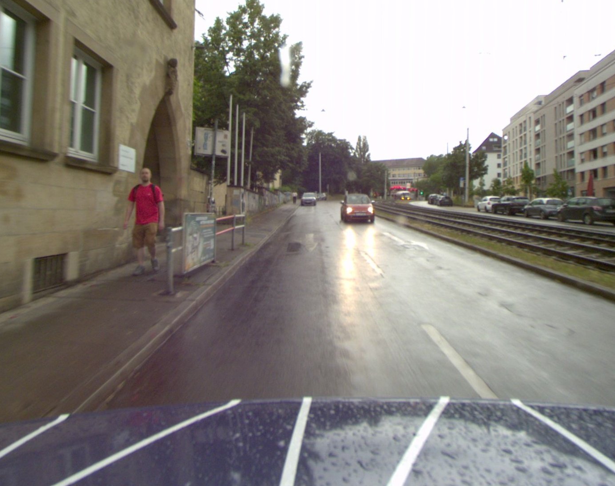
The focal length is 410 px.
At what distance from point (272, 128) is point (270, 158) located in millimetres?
2137

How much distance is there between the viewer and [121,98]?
7.12 m

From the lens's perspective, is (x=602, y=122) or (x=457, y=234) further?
(x=602, y=122)

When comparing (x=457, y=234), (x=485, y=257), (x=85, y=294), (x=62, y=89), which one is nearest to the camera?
(x=62, y=89)

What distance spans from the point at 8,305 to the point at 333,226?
15641 millimetres

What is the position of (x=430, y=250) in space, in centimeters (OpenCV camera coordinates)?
(344, 15, 1150)

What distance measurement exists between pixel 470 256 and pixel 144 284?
24.6ft

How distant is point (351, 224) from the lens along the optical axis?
20450 millimetres

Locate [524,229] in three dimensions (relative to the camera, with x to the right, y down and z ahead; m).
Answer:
(9.50, -0.65, 17.84)

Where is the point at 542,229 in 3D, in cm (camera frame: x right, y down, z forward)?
(1092, -69, 1893)

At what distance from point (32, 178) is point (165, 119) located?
5.14 metres

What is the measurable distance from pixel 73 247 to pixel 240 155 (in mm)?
21078

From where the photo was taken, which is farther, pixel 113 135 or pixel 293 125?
pixel 293 125

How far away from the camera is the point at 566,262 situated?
9680 mm

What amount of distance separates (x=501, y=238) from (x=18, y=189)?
14882 mm

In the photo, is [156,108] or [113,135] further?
[156,108]

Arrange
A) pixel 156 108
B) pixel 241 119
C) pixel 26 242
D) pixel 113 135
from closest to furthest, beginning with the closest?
pixel 26 242, pixel 113 135, pixel 156 108, pixel 241 119

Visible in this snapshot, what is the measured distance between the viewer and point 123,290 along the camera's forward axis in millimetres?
6450

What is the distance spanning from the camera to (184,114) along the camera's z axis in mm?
10531

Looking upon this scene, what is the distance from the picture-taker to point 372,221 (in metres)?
21.9

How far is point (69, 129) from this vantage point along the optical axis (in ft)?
19.7

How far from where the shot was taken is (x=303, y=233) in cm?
1656

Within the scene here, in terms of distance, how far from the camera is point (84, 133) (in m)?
6.72
